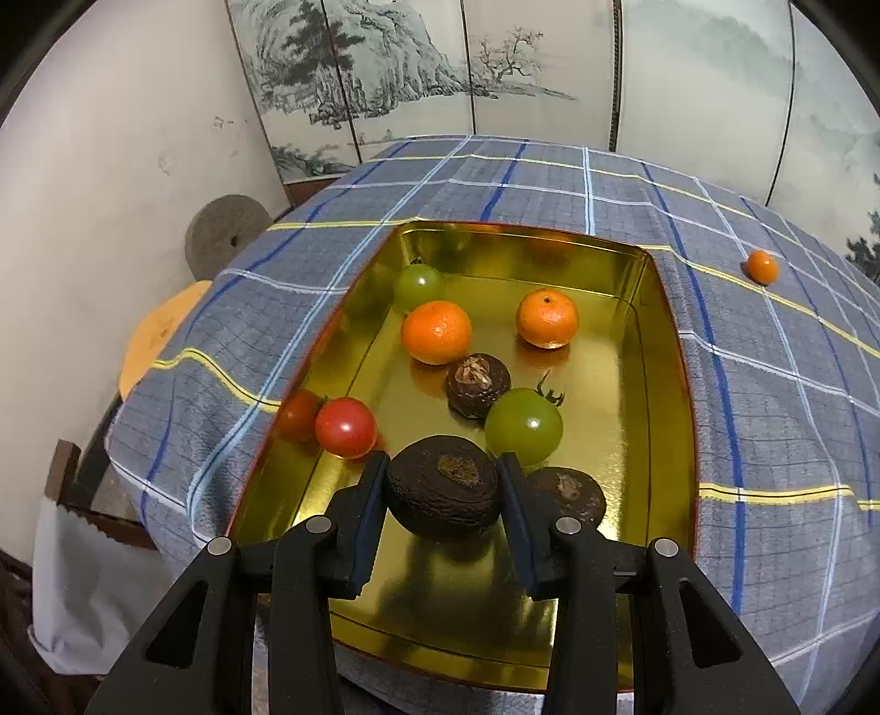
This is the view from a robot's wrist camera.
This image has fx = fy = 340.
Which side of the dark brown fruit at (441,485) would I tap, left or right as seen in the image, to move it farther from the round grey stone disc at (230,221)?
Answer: left
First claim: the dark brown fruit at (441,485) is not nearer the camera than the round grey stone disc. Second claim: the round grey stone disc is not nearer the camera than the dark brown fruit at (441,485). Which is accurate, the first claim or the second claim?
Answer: the second claim
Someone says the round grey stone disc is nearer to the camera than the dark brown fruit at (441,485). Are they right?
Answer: no
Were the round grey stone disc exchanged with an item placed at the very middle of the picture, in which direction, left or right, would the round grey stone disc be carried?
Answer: right
